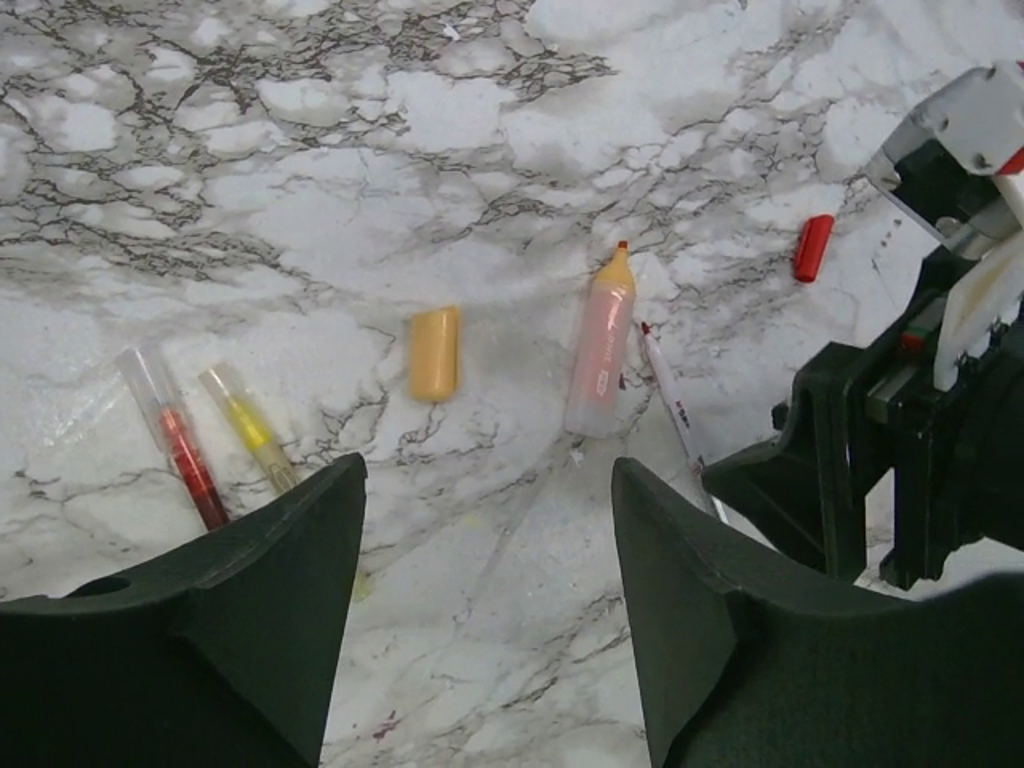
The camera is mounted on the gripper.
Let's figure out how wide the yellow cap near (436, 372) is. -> Approximately 2.2 cm.
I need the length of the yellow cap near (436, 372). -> Somewhere around 4.0 cm.
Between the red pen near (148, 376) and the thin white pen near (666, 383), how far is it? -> They're about 24.5 cm apart.
